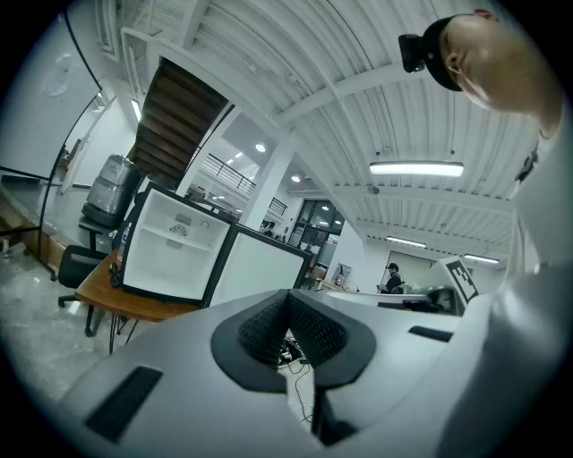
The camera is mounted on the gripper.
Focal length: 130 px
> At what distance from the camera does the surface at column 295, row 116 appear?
approximately 57.5 in
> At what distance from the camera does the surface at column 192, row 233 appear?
approximately 27.0 in
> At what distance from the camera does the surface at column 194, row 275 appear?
approximately 28.3 in
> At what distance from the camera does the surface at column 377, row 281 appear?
approximately 165.4 in
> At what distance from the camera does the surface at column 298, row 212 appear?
approximately 171.2 in
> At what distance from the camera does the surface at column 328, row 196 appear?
approximately 123.5 in
